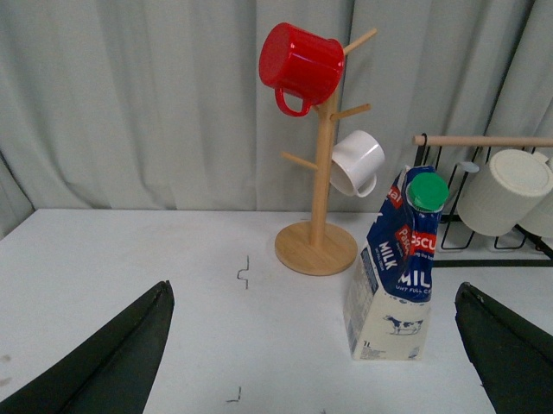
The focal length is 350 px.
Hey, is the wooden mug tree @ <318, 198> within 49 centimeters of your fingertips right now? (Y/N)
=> Y
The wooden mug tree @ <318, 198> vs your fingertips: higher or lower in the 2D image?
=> higher
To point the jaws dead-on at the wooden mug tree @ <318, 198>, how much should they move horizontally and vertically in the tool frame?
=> 5.0 centimeters to the right, 15.3 centimeters down
